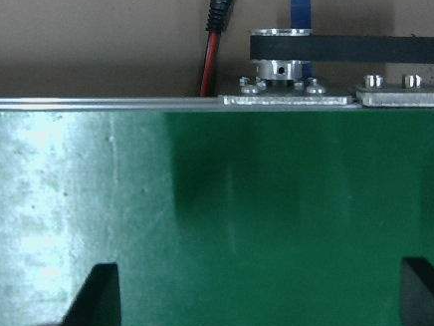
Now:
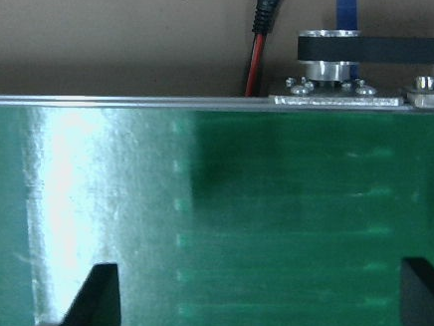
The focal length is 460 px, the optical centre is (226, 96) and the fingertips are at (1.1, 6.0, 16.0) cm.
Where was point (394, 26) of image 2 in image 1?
[348, 25]
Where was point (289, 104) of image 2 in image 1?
[238, 104]
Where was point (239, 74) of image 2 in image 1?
[193, 73]
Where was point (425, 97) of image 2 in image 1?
[373, 95]
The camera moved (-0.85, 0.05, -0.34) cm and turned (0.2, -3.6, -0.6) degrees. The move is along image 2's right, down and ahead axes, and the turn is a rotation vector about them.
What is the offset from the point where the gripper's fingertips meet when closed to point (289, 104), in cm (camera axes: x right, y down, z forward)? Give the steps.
In image 1: (238, 104)
Lens distortion: small
Corrected for the turn = (238, 104) rotated by (-0.2, 3.6, 0.6) degrees = (267, 106)
Disparity in x = 267 - 289 = -22 px
Pixels from centre = 267 - 226 = 41 px
Depth = (focal length × move right - pixels from centre × move ahead) / disparity = (460 × (-0.85) - 41 × (-0.34)) / (-22) = (-391 - (-13.94)) / (-22) = -377.06 / (-22) = 17.1 cm
Right of the camera = (x - centre x) × depth / focal length = (289 - 226) × 17.1 / 460 = 2.3 cm
Down from the camera = (y - centre y) × depth / focal length = (104 - 96) × 17.1 / 460 = 0.3 cm
From the fingertips = (right, down, depth) - fingertips = (2.3, 0.3, 17.1) - (1.1, 6.0, 16.0) = (1.2, -5.7, 1.1) cm
Would closing now pinch that exact spot? no
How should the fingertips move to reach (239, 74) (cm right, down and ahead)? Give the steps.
In image 1: (193, 73)
Lens distortion: small
Corrected for the turn = (193, 73) rotated by (-0.2, 3.6, 0.6) degrees = (222, 74)
Disparity in x = 222 - 239 = -17 px
Pixels from centre = 222 - 226 = -4 px
Depth = (focal length × move right - pixels from centre × move ahead) / disparity = (460 × (-0.85) - (-4) × (-0.34)) / (-17) = (-391 - 1.36) / (-17) = -392.36 / (-17) = 23.1 cm
Right of the camera = (x - centre x) × depth / focal length = (239 - 226) × 23.1 / 460 = 0.7 cm
Down from the camera = (y - centre y) × depth / focal length = (74 - 96) × 23.1 / 460 = -1.1 cm
From the fingertips = (right, down, depth) - fingertips = (0.7, -1.1, 23.1) - (1.1, 6.0, 16.0) = (-0.4, -7.1, 7.1) cm
Would closing now pinch that exact spot? no
